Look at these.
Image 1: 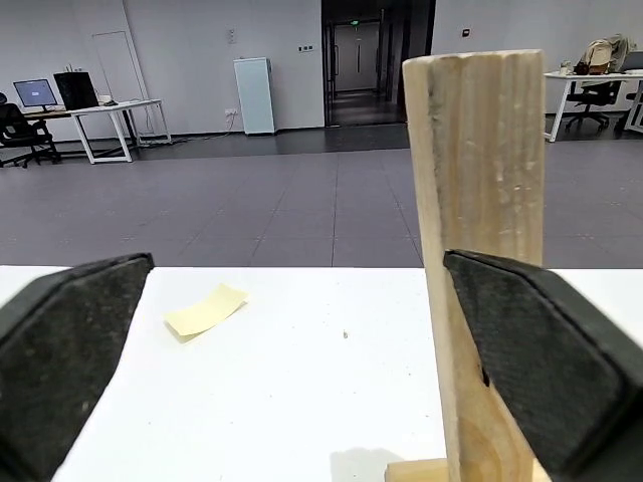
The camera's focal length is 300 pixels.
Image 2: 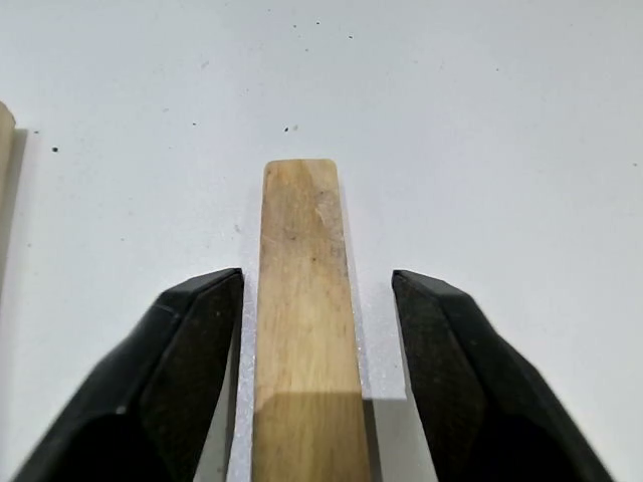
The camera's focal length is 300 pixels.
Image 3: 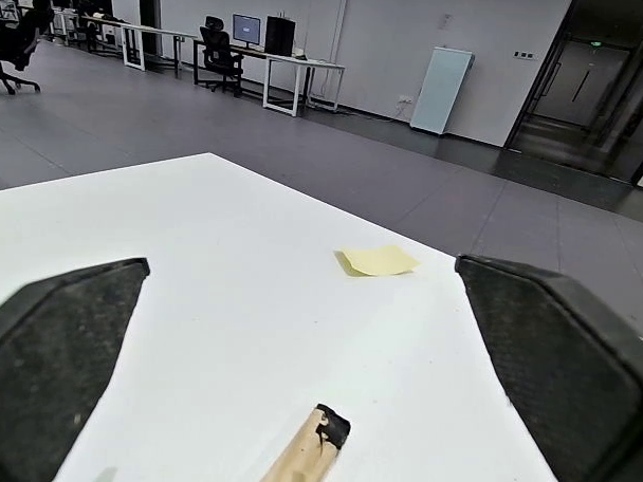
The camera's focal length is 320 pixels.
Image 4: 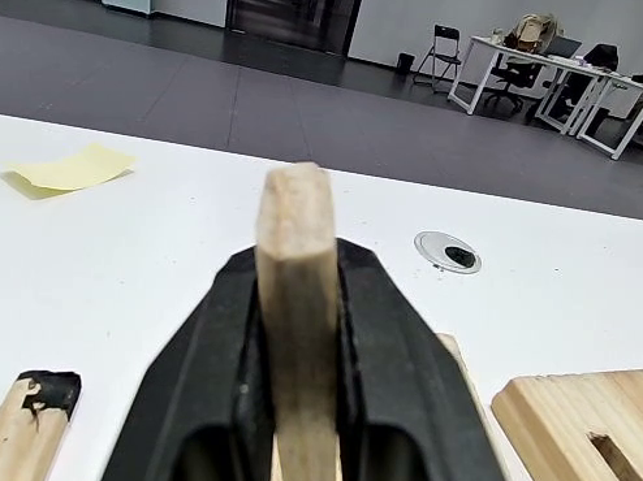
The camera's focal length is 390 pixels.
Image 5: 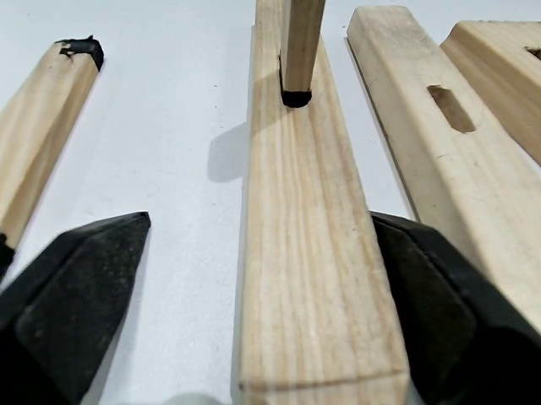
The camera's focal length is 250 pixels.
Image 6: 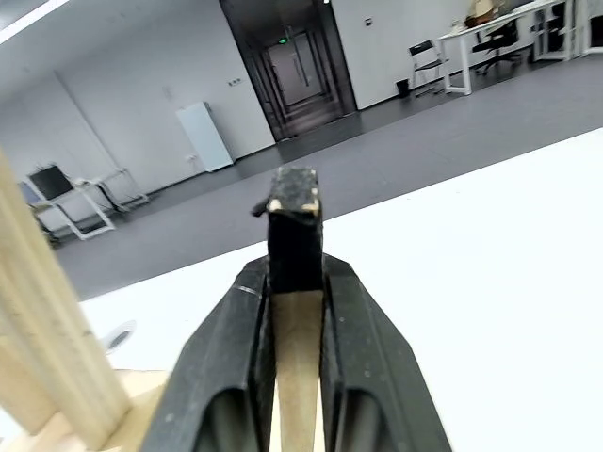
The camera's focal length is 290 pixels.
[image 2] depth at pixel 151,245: 4.4in
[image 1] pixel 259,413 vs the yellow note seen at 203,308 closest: pixel 259,413
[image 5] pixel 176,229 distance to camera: 3.9in
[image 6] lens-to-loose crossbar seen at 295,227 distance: 2.6in
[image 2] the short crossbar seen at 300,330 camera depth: 3.3in
